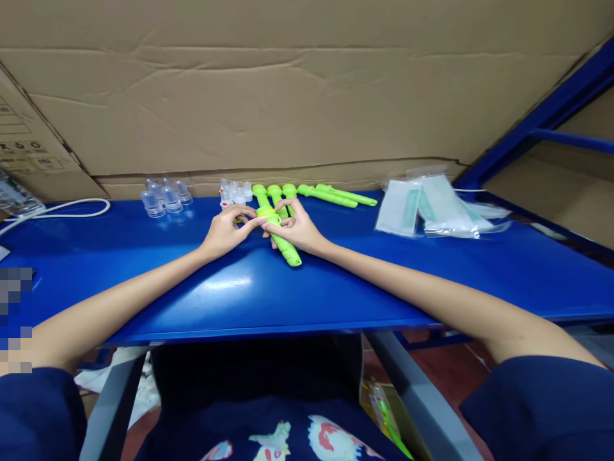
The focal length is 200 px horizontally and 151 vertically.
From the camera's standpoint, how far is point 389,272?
0.32 metres

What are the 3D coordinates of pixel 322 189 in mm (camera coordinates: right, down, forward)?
(30, -127, 516)

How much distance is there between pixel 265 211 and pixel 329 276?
0.565 feet

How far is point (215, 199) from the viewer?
0.48 m

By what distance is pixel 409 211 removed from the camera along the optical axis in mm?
516

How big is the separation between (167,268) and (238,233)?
12.5cm

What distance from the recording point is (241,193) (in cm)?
43.1

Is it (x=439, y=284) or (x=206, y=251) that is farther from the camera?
(x=439, y=284)

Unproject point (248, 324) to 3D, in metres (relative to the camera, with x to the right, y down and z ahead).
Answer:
(-0.074, 0.160, 0.250)

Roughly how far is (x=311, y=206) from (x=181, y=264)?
34.9 centimetres

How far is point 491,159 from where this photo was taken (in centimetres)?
62.7

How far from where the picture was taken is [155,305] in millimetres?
226

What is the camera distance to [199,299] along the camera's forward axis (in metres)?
0.26

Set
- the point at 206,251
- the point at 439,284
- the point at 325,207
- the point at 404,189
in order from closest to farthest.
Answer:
the point at 206,251 → the point at 439,284 → the point at 325,207 → the point at 404,189

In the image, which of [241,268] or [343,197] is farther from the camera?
[343,197]

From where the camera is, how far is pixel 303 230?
0.34 meters

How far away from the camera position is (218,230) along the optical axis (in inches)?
11.44

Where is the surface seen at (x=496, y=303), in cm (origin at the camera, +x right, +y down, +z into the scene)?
(19.4, 10.5, 29.6)

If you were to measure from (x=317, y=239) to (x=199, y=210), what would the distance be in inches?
12.83

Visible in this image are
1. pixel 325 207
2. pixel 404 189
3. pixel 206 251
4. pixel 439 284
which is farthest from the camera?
pixel 404 189

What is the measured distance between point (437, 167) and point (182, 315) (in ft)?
2.27

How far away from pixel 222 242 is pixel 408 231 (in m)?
0.35

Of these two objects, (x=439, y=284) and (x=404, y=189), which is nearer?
(x=439, y=284)
